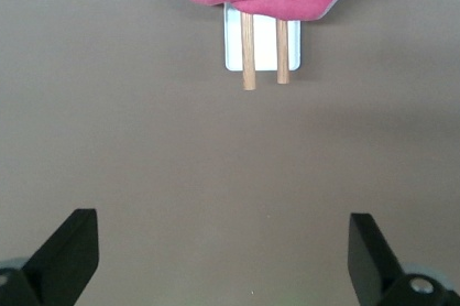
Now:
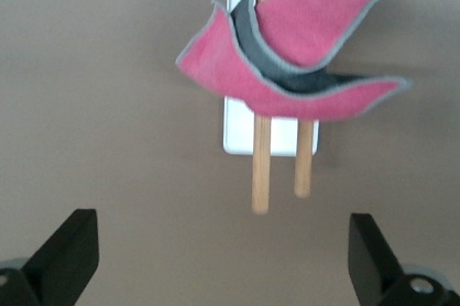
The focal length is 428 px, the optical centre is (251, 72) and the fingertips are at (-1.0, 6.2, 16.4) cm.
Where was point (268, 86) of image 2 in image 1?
out of view
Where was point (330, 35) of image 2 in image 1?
out of view
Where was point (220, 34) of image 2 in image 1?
out of view
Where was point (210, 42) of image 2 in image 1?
out of view
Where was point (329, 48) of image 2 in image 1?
out of view
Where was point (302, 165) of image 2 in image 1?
[281, 58]
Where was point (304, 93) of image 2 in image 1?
out of view
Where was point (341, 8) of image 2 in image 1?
out of view
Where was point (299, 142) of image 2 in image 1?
[278, 38]
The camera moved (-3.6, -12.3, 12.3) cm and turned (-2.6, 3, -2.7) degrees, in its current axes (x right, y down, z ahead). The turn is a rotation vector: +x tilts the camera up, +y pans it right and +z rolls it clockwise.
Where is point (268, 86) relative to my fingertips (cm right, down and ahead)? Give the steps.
Match in image 1: out of view, so can't triangulate
Estimated depth ≈ 31.0 cm
Right of the camera = (x - centre x) · depth / focal length = (268 - 251) · 31.0 / 428 = 1.2 cm
Down from the camera = (y - centre y) · depth / focal length = (86 - 72) · 31.0 / 428 = 1.0 cm
Offset = (right, down, depth) - fingertips = (1.2, 1.0, 31.0) - (-1.0, 6.2, 16.4) = (2.2, -5.2, 14.6) cm
If I closed now, would that point be between the fingertips? no
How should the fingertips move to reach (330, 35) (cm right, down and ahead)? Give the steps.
Match in image 1: out of view, so can't triangulate
Estimated depth ≈ 32.0 cm
Right of the camera = (x - centre x) · depth / focal length = (330 - 251) · 32.0 / 428 = 5.9 cm
Down from the camera = (y - centre y) · depth / focal length = (35 - 72) · 32.0 / 428 = -2.8 cm
Offset = (right, down, depth) - fingertips = (5.9, -2.8, 32.0) - (-1.0, 6.2, 16.4) = (6.9, -9.0, 15.6) cm
If I closed now, would that point be between the fingertips? no
